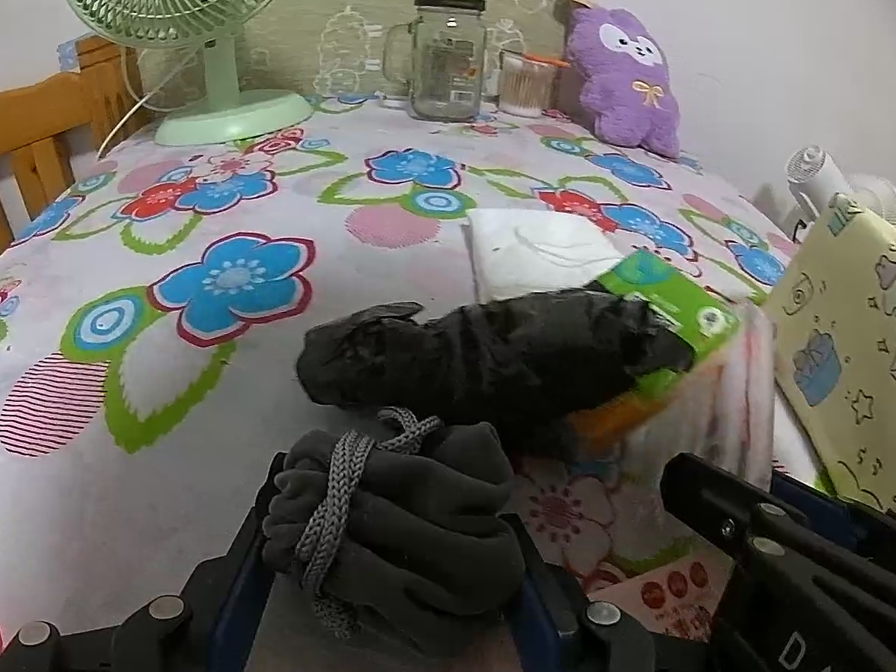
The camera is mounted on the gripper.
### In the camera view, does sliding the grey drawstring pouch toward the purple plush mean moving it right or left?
right

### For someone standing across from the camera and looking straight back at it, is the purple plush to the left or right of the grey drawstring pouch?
left

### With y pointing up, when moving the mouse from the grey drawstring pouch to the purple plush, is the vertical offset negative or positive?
positive

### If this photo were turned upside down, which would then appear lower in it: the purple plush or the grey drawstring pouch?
the purple plush

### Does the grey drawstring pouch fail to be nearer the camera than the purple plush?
no

